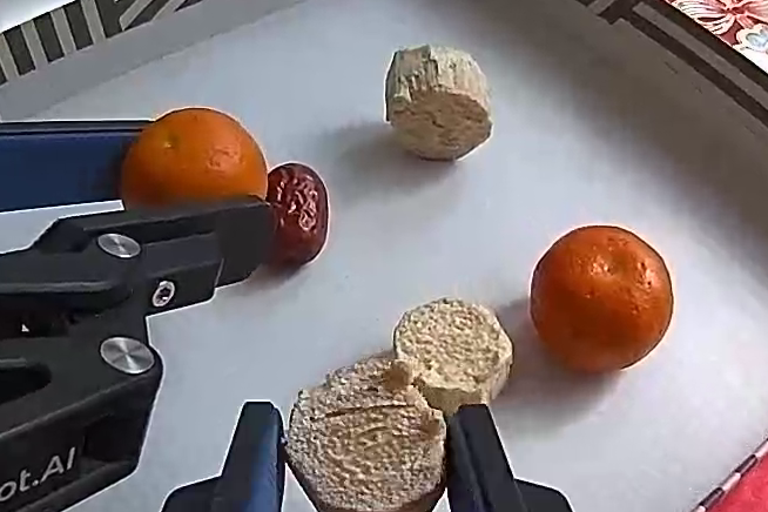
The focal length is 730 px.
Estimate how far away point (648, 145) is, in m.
0.212
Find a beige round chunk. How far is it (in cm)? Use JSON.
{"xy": [366, 459], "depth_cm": 10.9}
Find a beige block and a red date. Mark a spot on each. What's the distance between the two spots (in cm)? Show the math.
Beige block: at (437, 101), depth ≈ 19.3 cm
Red date: at (300, 213), depth ≈ 18.2 cm
Offset in the image plane ≈ 4.8 cm
Depth offset = 19.3 − 18.2 = 1.1 cm
Total distance = √(offset in the image plane² + depth offset²) = √(4.8² + 1.1²) = 4.9 cm
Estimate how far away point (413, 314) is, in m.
0.163
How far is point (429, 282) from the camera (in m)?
0.186
